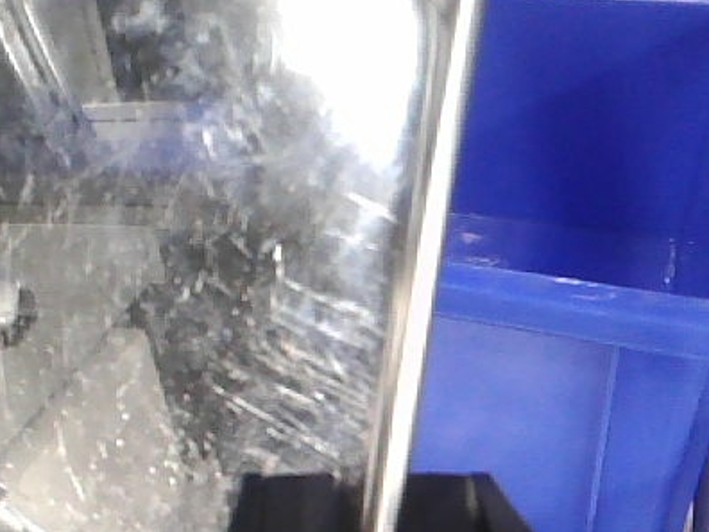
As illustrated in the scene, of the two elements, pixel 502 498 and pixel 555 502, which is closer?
pixel 502 498

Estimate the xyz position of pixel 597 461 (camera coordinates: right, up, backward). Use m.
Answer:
(0.098, -0.079, -0.358)

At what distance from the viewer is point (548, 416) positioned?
0.36 meters

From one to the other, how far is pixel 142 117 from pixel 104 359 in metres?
0.05

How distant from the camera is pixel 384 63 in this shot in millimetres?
143

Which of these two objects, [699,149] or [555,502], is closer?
[555,502]

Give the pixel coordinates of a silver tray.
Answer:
[104, 287]

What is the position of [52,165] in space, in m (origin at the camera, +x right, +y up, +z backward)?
(-0.057, 0.019, -0.170)

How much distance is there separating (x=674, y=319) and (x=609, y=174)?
1.215ft

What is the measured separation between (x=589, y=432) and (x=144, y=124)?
0.25 metres

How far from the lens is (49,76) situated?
0.17m

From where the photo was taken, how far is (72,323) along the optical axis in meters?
0.18

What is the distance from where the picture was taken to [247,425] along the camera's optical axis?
0.489 feet

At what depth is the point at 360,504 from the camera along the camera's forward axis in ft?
0.35

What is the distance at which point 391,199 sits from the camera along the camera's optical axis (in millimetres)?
139

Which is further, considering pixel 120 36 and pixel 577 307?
pixel 577 307

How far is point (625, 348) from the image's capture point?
0.32 m

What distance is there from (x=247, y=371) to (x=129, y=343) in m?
0.03
